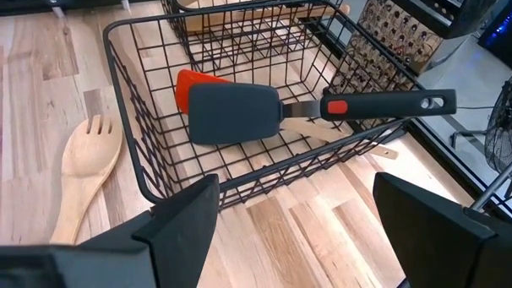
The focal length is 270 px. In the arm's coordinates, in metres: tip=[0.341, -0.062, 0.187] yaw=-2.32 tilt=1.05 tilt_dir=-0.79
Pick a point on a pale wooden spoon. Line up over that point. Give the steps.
Pale wooden spoon: at (95, 141)
Spot straight below the gripper: (269, 286)
Offset right in the picture ≈ -0.218 m
Offset up in the picture ≈ 0.148 m
Picture right, in the arm's axes = (cos(yaw), sin(yaw)) = (cos(-2.32), sin(-2.32)) = (-0.681, -0.732)
Picture up, in the arm's axes = (-sin(yaw), cos(yaw)) = (0.732, -0.681)
Move = offset right * picture right + offset up * picture up = -0.218 * (-0.681, -0.732) + 0.148 * (0.732, -0.681) = (0.257, 0.059) m
Goal = tip + move = (0.341, -0.062) + (0.257, 0.059) = (0.598, -0.003) m
Distance to move = sqrt(0.257^2 + 0.059^2) = 0.264 m
Lined up before moving (within 0.02 m)? 0.264 >= 0.02, so no
